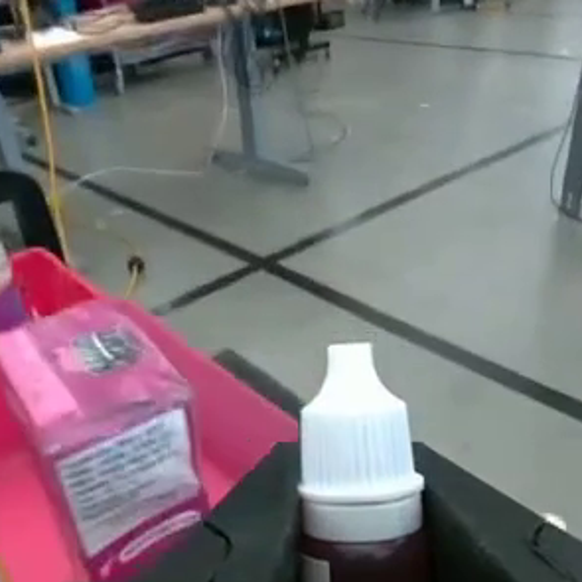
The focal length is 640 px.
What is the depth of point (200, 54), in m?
5.12
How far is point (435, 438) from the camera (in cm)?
152.0
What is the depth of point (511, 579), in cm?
6.2
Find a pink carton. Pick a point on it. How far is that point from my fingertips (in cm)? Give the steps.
Where the fingertips would meet: at (347, 466), depth ≈ 10.9 cm
Pink carton: at (99, 391), depth ≈ 17.4 cm
Ahead = object depth − fingertip depth = 17.4 − 10.9 = 6.5 cm
Right of the fingertips ≈ -6.1 cm
Down from the fingertips ≈ -0.9 cm
Distance = √(ahead² + right² + down²) = √(6.5² + (-6.1)² + (-0.9)²) = 9.0 cm
